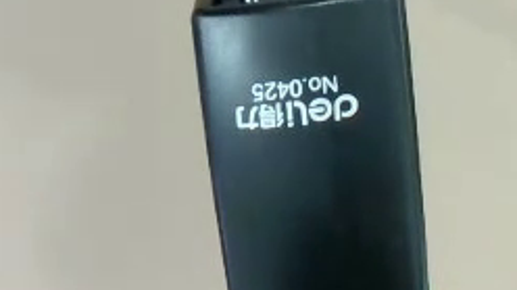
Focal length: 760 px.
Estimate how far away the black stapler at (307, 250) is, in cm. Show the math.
Actual span: about 2.9 cm
Edge pixels: (223, 259), (425, 239)
Apparent span = sqrt((425 - 223)^2 + (259 - 239)^2) = 203 px
Depth = focal length * actual span / apparent span = 760 * 2.9 / 203 = 10.9 cm
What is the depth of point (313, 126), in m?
0.100
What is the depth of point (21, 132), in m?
0.381
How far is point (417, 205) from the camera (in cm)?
10.4
